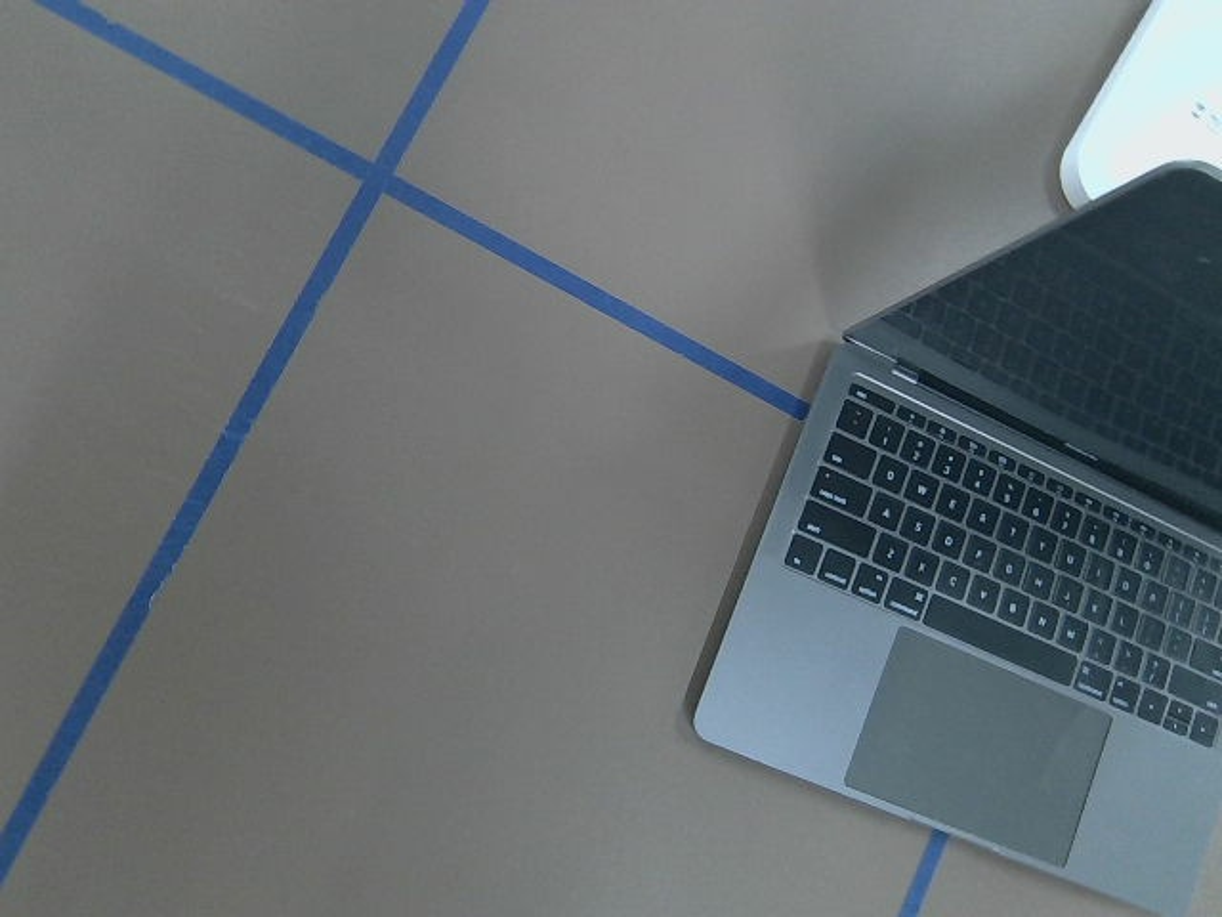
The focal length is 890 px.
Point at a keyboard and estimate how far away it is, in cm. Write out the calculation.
Pixel: (930, 524)
Opposite edges: (993, 655), (1066, 484)
Size in pixels = √((1066 − 993)² + (655 − 484)²) = 186 px
Actual size ≈ 10.1 cm
Distance from the camera = focal length × actual size / size in pixels = 890 × 10.1 / 186 = 48.3 cm
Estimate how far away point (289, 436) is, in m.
0.405
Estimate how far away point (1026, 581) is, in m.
0.472
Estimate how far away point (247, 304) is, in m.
0.404
